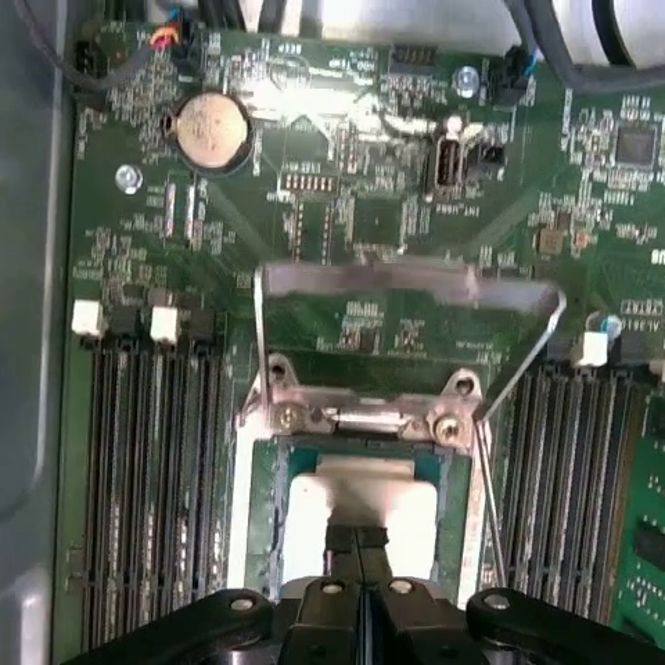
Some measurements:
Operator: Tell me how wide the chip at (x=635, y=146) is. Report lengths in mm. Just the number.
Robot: 11
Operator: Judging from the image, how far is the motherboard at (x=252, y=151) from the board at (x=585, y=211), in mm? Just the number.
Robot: 100
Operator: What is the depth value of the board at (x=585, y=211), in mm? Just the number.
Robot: 162
